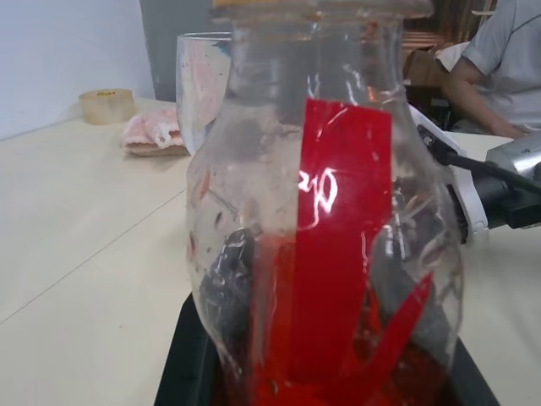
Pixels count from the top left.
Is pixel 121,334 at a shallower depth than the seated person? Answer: Yep
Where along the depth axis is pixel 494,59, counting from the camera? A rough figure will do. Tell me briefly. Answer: About 891 mm.
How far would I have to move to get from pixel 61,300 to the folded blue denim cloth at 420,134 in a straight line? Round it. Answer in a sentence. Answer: No folded blue denim cloth in view, so I can't say.
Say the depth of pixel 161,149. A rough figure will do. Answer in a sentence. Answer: The depth is 459 mm.
